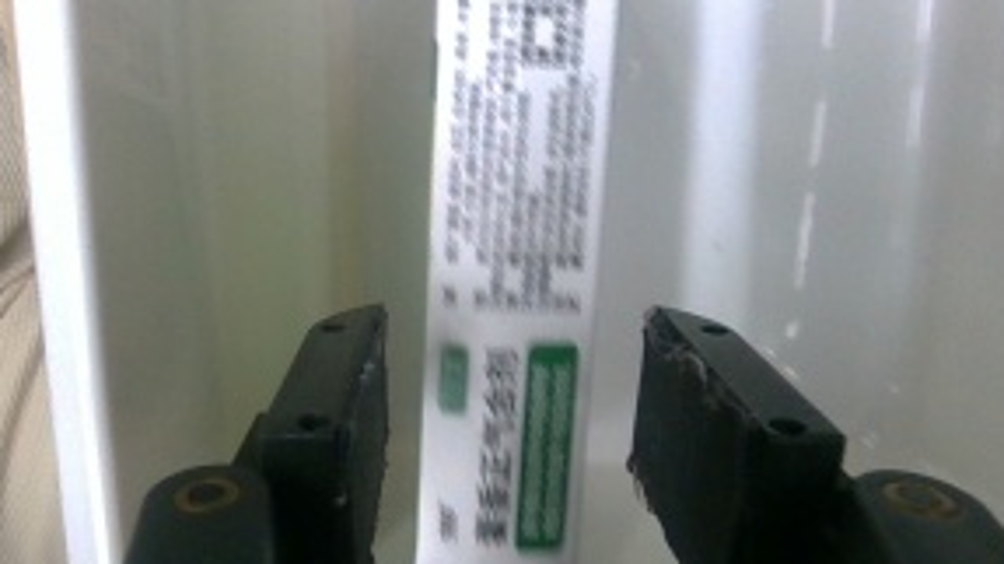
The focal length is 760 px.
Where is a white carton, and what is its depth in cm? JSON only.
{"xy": [522, 246], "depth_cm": 12.0}
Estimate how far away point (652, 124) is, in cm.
20.7
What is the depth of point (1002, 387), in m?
0.21
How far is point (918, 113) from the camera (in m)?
0.20
